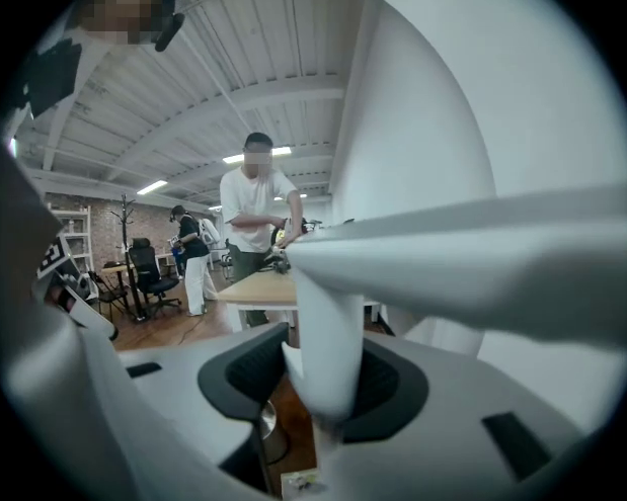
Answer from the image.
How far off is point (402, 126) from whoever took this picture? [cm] 70.5 centimeters or so.
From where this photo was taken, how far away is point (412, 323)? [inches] It's roughly 33.5 inches from the lens.
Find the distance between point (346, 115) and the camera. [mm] Roughly 1688 millimeters.
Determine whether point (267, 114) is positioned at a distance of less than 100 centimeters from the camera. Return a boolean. false
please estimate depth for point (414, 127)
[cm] It's about 60.2 centimeters away.
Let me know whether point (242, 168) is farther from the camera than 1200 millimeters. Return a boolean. false
